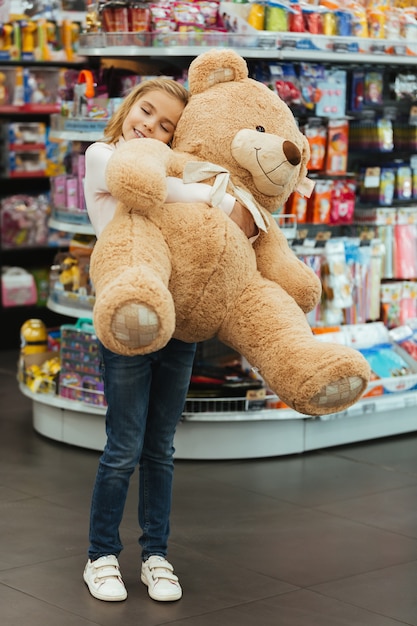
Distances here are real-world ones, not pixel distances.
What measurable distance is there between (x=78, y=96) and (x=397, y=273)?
5.65ft

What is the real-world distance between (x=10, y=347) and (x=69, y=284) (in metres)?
2.23

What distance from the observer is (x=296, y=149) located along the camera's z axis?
3.04 metres

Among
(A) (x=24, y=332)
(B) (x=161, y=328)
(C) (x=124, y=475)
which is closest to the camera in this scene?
(B) (x=161, y=328)

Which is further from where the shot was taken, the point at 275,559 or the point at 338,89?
the point at 338,89

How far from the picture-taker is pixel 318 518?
162 inches

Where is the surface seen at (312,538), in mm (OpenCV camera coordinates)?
(352, 764, 3895)

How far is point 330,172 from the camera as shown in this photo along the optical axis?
5.09m

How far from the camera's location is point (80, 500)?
165 inches

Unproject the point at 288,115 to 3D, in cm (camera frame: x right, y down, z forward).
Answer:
(22, -56, 323)

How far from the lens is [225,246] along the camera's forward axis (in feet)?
9.71

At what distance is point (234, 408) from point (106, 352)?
1723mm

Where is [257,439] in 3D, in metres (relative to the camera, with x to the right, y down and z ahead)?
(0.20, 0.53, 4.79)

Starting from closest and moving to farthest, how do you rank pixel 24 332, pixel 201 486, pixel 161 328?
1. pixel 161 328
2. pixel 201 486
3. pixel 24 332

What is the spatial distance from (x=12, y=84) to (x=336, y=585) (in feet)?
14.9

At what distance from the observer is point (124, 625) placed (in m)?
3.11

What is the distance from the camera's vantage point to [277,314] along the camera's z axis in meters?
2.98

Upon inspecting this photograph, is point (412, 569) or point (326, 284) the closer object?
point (412, 569)

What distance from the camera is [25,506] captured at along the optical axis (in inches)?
162

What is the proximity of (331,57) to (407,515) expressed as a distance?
76.7 inches

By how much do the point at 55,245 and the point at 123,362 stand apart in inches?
173

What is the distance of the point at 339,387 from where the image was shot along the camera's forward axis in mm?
2832

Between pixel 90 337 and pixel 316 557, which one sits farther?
pixel 90 337
